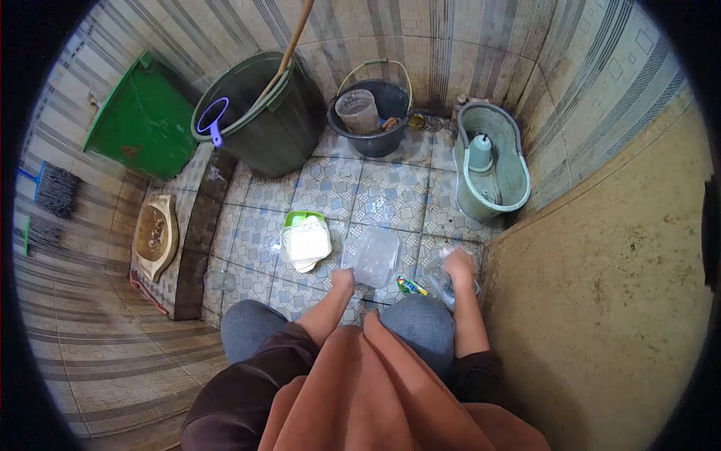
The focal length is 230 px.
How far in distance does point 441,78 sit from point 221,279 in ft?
3.816

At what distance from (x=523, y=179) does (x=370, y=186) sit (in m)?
0.531

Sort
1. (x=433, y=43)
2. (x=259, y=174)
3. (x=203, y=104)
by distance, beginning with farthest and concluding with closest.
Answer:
(x=259, y=174), (x=203, y=104), (x=433, y=43)

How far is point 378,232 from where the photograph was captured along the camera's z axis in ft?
2.534

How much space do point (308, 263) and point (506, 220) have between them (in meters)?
0.697

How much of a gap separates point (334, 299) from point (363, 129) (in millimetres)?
570

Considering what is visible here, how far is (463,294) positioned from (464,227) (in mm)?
378

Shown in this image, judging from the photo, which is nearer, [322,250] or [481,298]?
[481,298]

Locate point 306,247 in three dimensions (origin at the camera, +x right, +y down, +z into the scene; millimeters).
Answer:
(-196, 50, 734)

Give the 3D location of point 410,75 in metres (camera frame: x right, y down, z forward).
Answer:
(0.151, -0.546, 0.659)

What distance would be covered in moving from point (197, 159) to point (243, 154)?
320 mm

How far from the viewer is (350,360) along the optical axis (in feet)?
1.001

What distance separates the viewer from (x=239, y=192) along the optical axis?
0.937 meters

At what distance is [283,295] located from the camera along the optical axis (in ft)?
2.615

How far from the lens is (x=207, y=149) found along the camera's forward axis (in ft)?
2.653

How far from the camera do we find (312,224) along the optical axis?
2.408ft

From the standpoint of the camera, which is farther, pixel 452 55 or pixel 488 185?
pixel 488 185

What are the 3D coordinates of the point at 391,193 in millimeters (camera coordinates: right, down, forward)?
(89, -138, 808)

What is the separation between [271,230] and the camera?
2.824 ft

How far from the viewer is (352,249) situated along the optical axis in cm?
77.5

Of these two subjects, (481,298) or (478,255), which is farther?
(478,255)

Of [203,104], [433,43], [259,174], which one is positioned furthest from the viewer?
[259,174]

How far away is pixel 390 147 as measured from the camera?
841 mm
